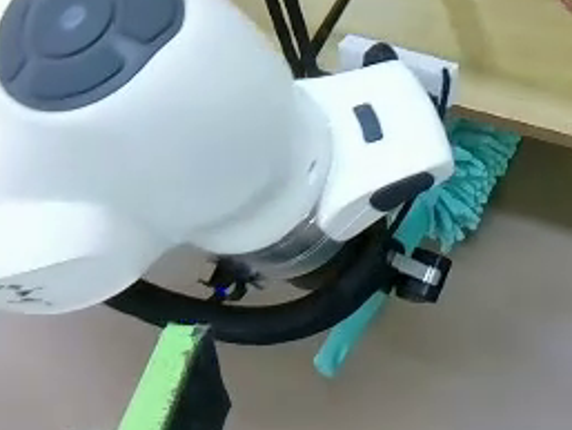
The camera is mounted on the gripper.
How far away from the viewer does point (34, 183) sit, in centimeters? roughly 28.0 cm
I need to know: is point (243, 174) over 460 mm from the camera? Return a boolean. false
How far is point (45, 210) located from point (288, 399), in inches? roughly 14.2 in
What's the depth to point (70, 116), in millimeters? roughly 254 mm
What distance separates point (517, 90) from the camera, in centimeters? roughly 49.9 cm
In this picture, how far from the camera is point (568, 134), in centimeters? roughly 47.4 cm
